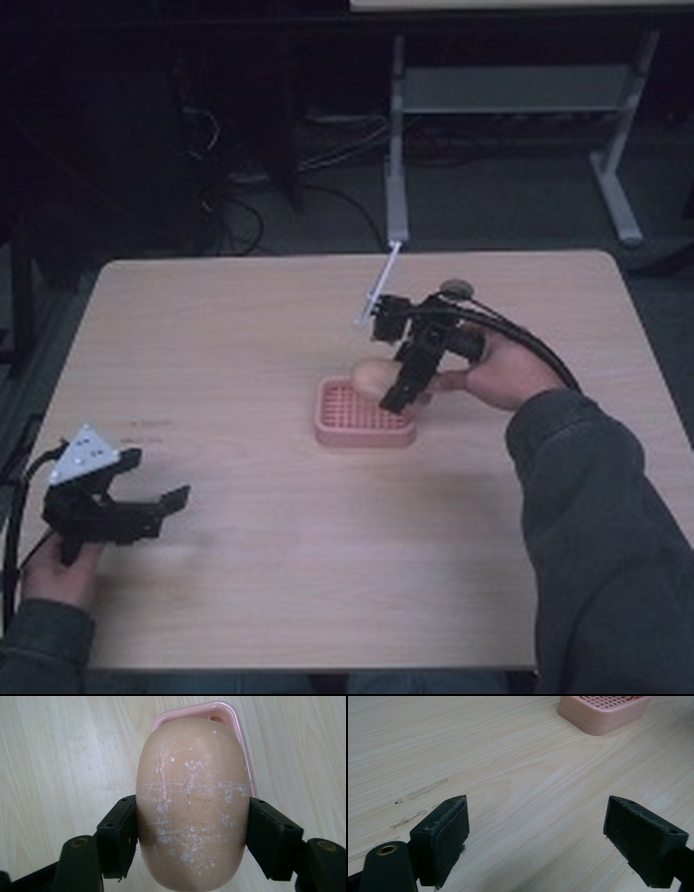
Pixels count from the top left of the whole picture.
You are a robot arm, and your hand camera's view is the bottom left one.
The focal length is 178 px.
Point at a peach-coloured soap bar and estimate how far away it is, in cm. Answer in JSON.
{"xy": [193, 804], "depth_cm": 7.4}
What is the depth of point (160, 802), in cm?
7.7
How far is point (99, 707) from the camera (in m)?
0.202
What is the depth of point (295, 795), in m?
0.196
